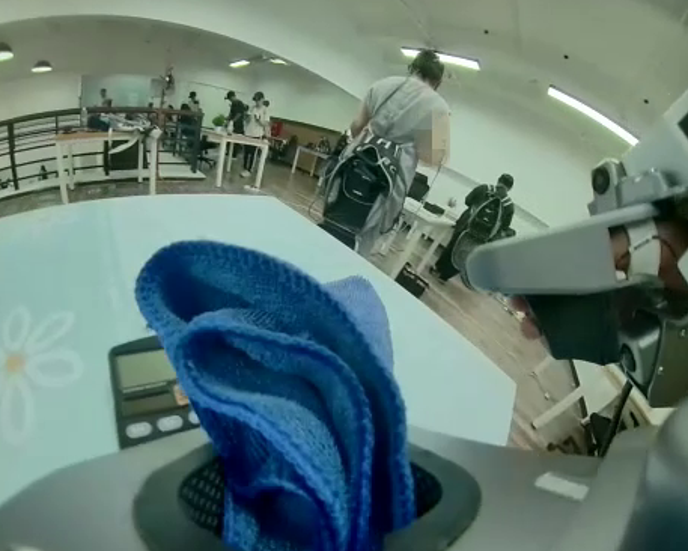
[request] 700 centimetres — is the spot at [309, 181] closer than that to the camera?
[reply] yes
[request] is the camera less than 300 centimetres away from the backpack located at [392, 154]
[reply] yes
